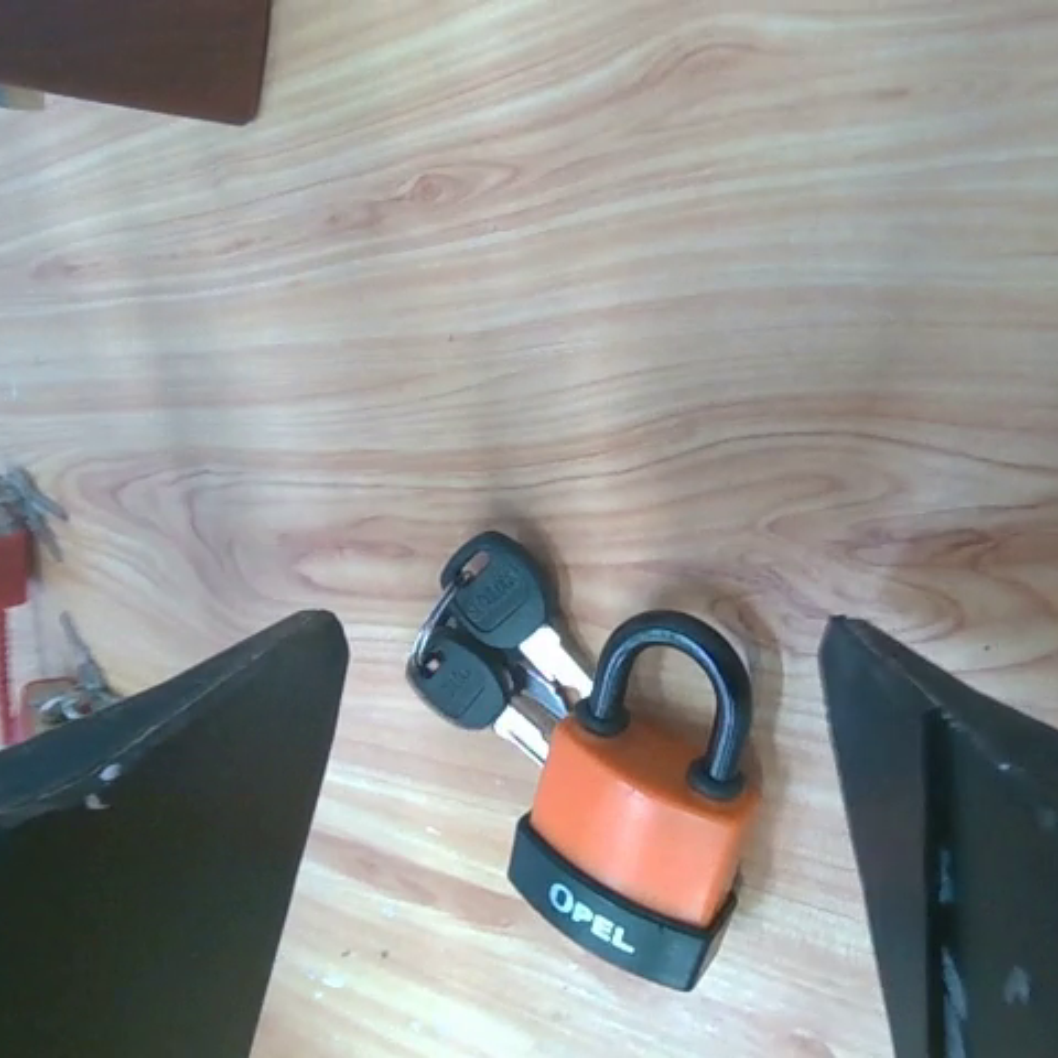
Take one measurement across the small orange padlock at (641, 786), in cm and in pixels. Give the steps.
True size: about 4.2 cm
Edge pixels: (549, 750), (748, 828)
Apparent size = sqrt((748 - 549)^2 + (828 - 750)^2) = 214 px
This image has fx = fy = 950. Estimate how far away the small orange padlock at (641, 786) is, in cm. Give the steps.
Depth = focal length * true size / apparent size = 950 * 4.2 / 214 = 18.6 cm
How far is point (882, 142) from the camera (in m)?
0.138
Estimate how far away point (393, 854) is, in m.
0.263
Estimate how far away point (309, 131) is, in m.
0.200
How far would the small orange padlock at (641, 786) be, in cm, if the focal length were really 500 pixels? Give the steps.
Depth = focal length * true size / apparent size = 500 * 4.2 / 214 = 9.8 cm
